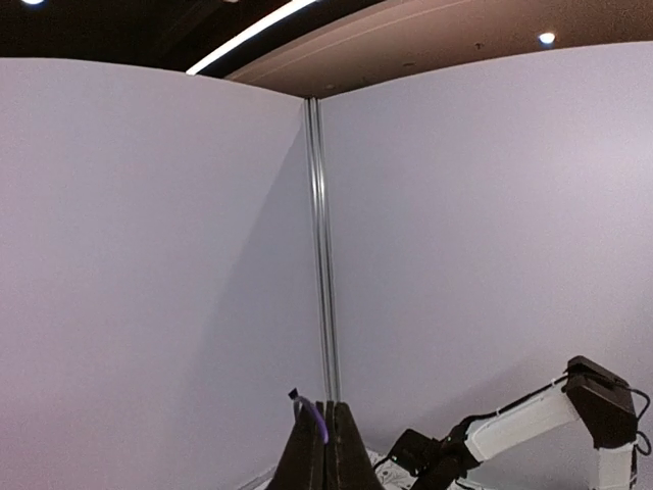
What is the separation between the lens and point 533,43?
230.8 cm

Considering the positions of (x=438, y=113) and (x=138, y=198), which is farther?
(x=438, y=113)

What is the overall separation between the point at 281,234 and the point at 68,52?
3.355 meters

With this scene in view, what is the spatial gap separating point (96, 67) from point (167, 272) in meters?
0.392

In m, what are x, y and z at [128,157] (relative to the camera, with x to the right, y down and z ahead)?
(-0.339, -0.143, 0.528)

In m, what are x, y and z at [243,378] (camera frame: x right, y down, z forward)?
(-0.178, 0.307, 0.720)

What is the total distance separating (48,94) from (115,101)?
124mm

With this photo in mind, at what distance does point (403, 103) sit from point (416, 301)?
444 mm

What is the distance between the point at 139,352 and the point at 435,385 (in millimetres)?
640

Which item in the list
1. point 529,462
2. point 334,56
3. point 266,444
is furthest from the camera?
point 334,56

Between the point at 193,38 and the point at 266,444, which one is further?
the point at 193,38

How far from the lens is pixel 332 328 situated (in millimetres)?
920

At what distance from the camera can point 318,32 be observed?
2.364m

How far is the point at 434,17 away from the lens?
2.132m

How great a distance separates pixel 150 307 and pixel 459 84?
0.743m

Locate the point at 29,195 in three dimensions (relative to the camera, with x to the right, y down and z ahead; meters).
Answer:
(-0.453, -0.069, 0.400)

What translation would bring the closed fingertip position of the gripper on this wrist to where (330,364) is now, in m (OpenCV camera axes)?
(0.018, 0.294, 0.831)

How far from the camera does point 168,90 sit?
576 millimetres

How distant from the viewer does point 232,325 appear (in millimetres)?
702

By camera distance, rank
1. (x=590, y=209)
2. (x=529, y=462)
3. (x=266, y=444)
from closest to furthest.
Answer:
(x=590, y=209), (x=529, y=462), (x=266, y=444)

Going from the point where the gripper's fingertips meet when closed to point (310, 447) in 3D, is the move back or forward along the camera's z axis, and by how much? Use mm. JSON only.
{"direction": "back", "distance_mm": 24}

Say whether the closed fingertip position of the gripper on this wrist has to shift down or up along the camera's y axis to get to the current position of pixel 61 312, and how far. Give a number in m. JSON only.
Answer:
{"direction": "down", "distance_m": 0.065}

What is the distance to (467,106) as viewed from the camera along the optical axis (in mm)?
629

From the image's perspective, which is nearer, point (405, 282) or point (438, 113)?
point (438, 113)

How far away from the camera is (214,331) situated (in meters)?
0.670

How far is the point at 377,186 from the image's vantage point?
0.793 metres

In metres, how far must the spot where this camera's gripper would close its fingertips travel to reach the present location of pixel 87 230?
0.548
